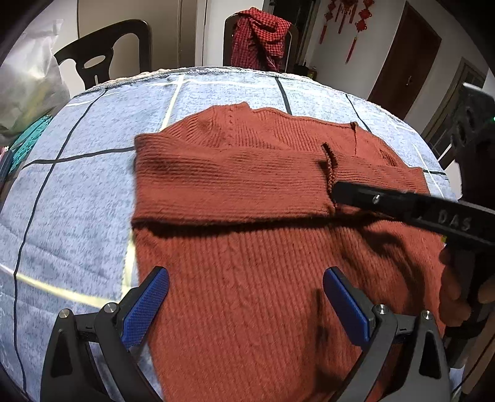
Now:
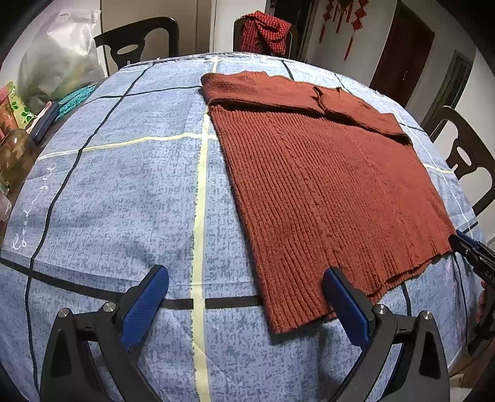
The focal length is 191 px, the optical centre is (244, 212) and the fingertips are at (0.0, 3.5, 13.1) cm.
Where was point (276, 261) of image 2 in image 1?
out of view
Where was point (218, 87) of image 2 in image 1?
[152, 169]
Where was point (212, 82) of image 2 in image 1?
[143, 158]
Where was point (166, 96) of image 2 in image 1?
[93, 172]
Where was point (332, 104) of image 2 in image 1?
[347, 177]
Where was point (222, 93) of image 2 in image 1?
[157, 189]
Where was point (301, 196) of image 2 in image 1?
out of view
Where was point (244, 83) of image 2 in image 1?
[197, 154]
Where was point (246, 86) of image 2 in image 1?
[200, 161]
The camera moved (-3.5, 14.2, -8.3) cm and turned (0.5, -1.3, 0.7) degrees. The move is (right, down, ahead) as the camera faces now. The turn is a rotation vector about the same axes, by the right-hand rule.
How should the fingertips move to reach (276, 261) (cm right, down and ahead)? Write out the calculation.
Match in image 1: out of view, so can't triangulate
Estimated depth ≈ 11.3 cm
Right of the camera = (x - centre x) * depth / focal length = (276 - 244) * 11.3 / 191 = 1.9 cm
Down from the camera = (y - centre y) * depth / focal length = (261 - 212) * 11.3 / 191 = 2.9 cm
From the fingertips = (right, down, depth) - fingertips = (1.9, 2.9, 11.3) - (0.0, 3.5, 13.1) = (1.9, -0.6, -1.8) cm
Between the fingers? yes
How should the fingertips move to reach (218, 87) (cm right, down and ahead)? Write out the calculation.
Match in image 1: (152, 169)
Lens distortion: too large to triangulate
Estimated depth ≈ 22.5 cm
Right of the camera ≈ -3.6 cm
Down from the camera ≈ -17.7 cm
From the fingertips = (right, down, depth) - fingertips = (-3.6, -17.7, 22.5) - (0.0, 3.5, 13.1) = (-3.6, -21.2, 9.4) cm
Between the fingers? no
